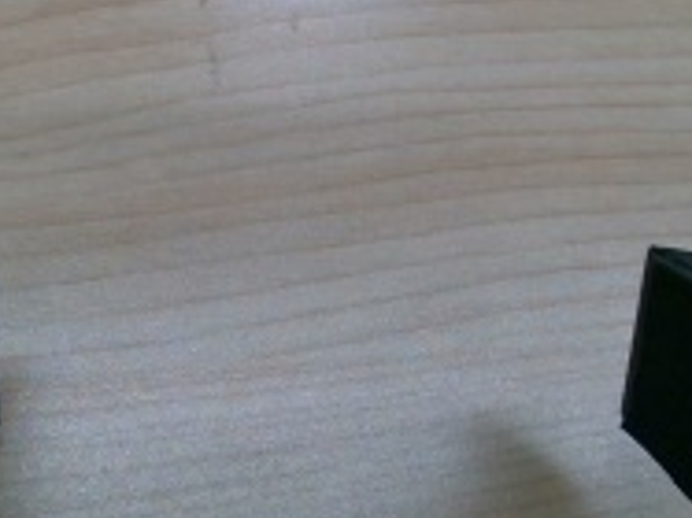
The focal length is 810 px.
<question>Is the spot at pixel [664, 9] farther from the camera than the spot at pixel [634, 197], or is it the other way around?</question>
<answer>the spot at pixel [664, 9]</answer>
<question>Depth of the spot at pixel [549, 508] from the viewer?</question>
<answer>11.3 centimeters</answer>
<question>How far off is the spot at pixel [305, 20] from the spot at pixel [249, 12]?</question>
<answer>1.0 centimeters</answer>
<question>What distance separates the spot at pixel [227, 53] from the camera?</question>
<answer>14.0 centimeters</answer>
<question>At what distance from the camera does the spot at pixel [249, 12] appear?</question>
<answer>14.6 centimeters</answer>
<question>Is the spot at pixel [1, 183] or the spot at pixel [305, 20] the nearer one?</question>
<answer>the spot at pixel [1, 183]</answer>
<question>Measure how far the spot at pixel [227, 53] and the spot at pixel [549, 508] are from each other.</question>
<answer>8.9 centimeters</answer>
